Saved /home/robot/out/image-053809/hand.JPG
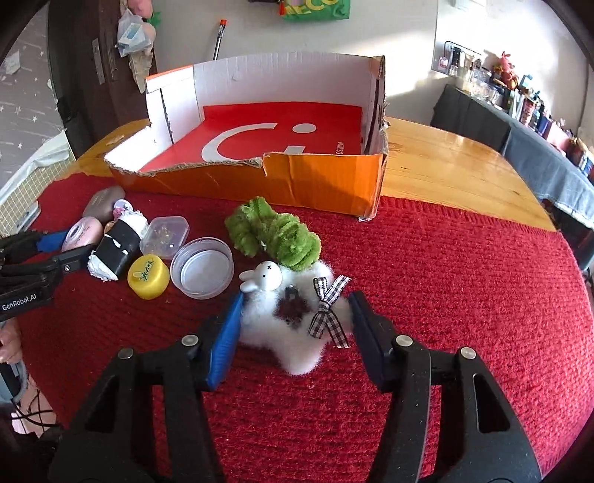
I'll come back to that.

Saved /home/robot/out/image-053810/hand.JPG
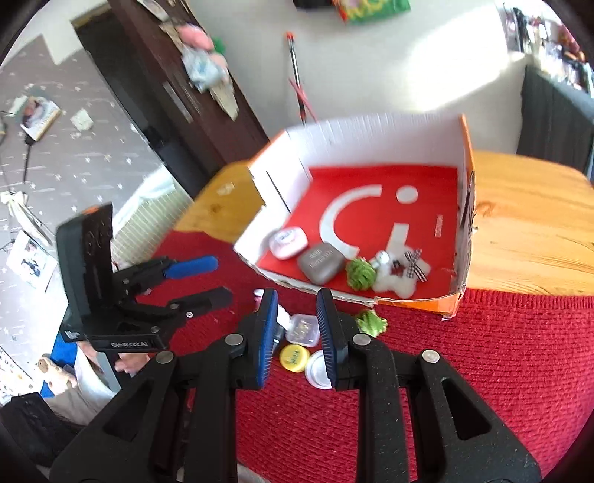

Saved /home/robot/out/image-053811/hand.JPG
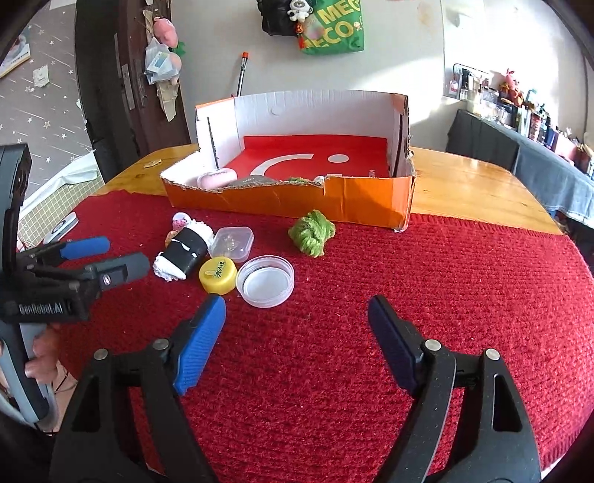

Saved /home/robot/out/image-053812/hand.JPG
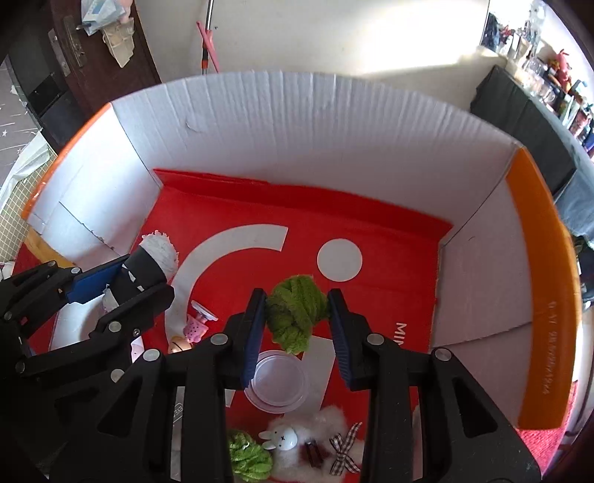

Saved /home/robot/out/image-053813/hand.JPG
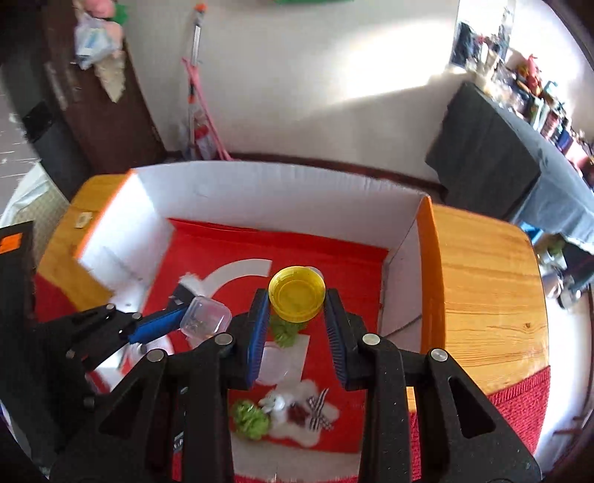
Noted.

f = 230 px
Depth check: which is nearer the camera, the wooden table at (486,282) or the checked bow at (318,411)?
The checked bow
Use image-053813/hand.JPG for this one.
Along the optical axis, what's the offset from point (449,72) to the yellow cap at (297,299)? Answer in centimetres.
-53.1 cm
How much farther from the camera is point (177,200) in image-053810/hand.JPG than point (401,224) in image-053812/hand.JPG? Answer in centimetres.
104.0 cm
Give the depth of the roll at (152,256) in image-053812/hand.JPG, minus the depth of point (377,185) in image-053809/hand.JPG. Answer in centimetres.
-2.4 cm
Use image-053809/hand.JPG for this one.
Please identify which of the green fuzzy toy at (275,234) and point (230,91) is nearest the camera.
The green fuzzy toy at (275,234)
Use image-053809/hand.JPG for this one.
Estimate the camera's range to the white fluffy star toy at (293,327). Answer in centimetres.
10.3 cm
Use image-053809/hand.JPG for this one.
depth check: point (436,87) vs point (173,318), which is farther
Point (436,87)
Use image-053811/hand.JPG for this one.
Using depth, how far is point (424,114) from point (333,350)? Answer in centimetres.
135.0 cm
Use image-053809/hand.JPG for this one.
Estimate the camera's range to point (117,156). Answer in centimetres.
19.3 cm
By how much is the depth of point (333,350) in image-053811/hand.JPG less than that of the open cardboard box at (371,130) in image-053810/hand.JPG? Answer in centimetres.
16.9 cm
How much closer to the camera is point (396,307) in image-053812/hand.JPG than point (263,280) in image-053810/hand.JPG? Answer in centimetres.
17.3 cm
